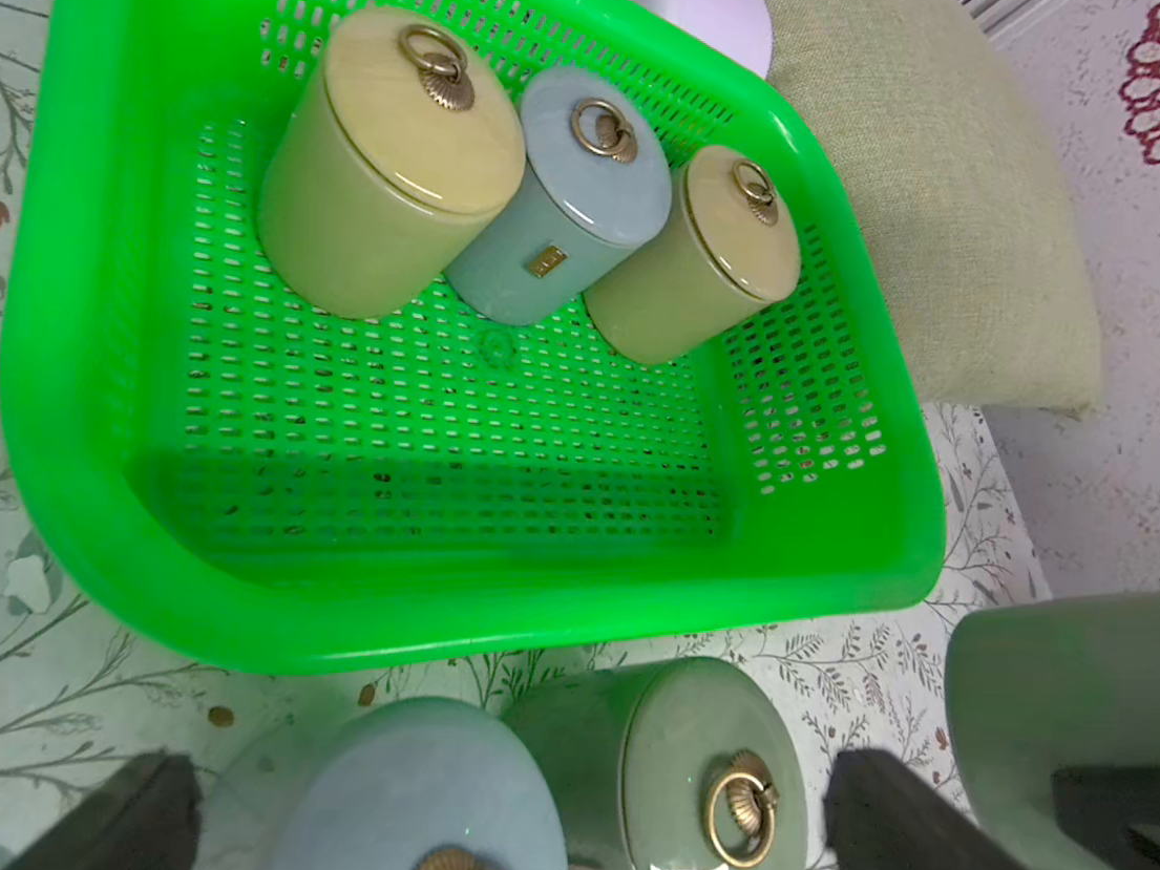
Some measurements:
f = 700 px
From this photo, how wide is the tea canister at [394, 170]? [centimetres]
7.5 cm
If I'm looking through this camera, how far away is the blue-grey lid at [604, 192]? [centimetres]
28.0 cm
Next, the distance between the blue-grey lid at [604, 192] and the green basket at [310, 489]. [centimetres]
15.6 cm
